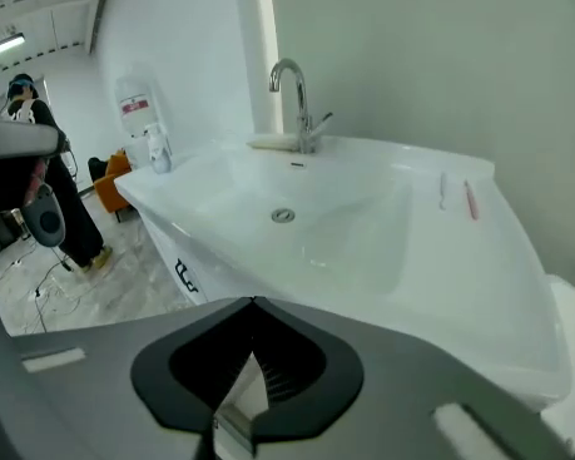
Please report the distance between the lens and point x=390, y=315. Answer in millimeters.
167 mm

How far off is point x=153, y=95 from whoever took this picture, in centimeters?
95.8 cm

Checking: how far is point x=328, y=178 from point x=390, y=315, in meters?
0.395 m

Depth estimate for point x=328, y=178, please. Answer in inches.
19.6 in

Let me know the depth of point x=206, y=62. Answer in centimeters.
58.4 cm

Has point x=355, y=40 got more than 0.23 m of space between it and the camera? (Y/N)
Y

